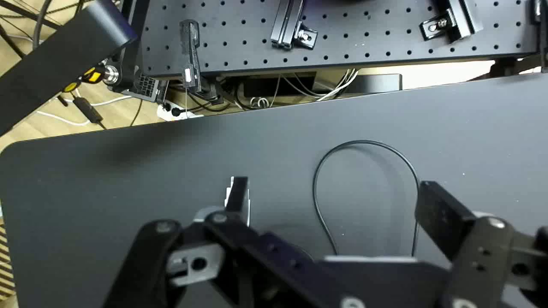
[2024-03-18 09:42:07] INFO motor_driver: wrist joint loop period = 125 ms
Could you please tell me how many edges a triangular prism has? Nine edges
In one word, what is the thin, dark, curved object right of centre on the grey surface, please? Cable
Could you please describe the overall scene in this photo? The photo looks down on a dark grey tabletop, with black mechanical gripper parts in the foreground and a thin dark cable looping up from the tabletop. Beyond the table's edge there is a dark surface covered in rows of small holes, with metal fittings attached to it. Various cables and a power strip can be seen in the gap below, over a light wooden floor.
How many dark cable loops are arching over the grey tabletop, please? Just one
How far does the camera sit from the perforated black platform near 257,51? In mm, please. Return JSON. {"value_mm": 485}
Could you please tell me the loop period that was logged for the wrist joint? The logged loop period for the wrist joint was 125 ms.
